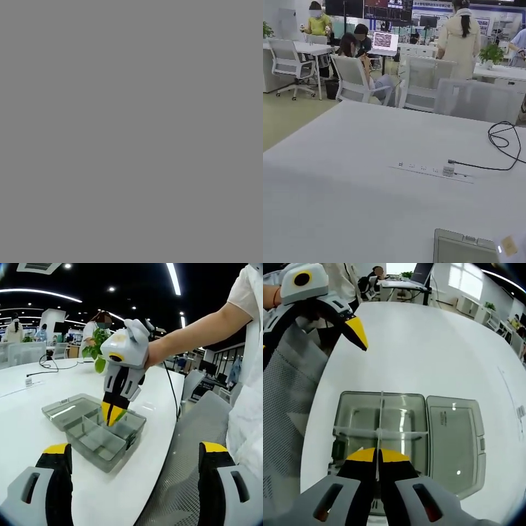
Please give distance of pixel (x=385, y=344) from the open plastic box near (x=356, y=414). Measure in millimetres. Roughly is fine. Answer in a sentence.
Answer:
distance from pixel (x=385, y=344) to the open plastic box near (x=356, y=414) is roughly 195 mm
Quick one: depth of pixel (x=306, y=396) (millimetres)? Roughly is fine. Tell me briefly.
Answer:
Looking through the camera, pixel (x=306, y=396) is about 192 mm away.
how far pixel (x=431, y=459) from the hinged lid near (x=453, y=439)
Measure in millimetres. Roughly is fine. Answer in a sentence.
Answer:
Pixel (x=431, y=459) and the hinged lid near (x=453, y=439) sit about 51 mm from each other.
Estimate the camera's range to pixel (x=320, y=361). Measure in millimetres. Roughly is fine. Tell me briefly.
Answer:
The camera's distance to pixel (x=320, y=361) comes out to 229 mm.
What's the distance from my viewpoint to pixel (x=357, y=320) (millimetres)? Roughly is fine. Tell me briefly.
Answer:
In camera coordinates, pixel (x=357, y=320) has a depth of 123 mm.
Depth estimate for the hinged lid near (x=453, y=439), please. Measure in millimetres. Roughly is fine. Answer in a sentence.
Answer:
The range from the camera to the hinged lid near (x=453, y=439) is 150 mm.
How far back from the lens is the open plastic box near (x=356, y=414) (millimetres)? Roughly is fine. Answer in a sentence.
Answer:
Seen from the camera, the open plastic box near (x=356, y=414) lies at a depth of 183 mm.
